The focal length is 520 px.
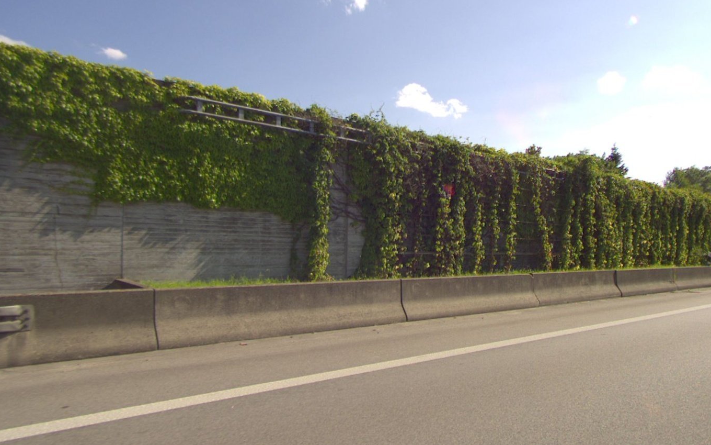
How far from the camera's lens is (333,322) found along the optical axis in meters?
9.48

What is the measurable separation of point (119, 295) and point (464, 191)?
9912 millimetres

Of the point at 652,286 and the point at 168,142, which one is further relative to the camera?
the point at 652,286

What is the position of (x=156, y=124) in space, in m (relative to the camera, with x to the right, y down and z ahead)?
(-3.58, -1.69, 9.59)

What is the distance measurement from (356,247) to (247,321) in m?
4.56

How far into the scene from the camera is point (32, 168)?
8.53 m

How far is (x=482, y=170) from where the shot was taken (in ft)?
48.9

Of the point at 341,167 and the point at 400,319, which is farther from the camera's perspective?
the point at 341,167

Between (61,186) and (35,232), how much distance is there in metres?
0.81

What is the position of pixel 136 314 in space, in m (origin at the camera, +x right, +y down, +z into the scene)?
(-3.14, 1.28, 7.52)

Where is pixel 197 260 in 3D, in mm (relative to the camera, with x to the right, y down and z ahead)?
(-3038, 709, 10151)

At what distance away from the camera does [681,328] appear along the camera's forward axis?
9.80m

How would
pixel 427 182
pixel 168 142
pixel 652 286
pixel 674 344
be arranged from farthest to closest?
pixel 652 286, pixel 427 182, pixel 168 142, pixel 674 344

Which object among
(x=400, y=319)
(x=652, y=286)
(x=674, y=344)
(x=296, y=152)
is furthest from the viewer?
(x=652, y=286)

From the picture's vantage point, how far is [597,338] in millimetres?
8579

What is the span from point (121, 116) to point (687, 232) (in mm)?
25399

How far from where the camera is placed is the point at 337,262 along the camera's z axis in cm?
1221

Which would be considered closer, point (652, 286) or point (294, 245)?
point (294, 245)

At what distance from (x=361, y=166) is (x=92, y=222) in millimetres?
5920

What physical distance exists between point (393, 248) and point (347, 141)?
2.76m

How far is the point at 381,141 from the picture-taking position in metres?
12.6

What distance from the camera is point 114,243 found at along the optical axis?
364 inches

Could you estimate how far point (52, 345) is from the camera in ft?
22.2
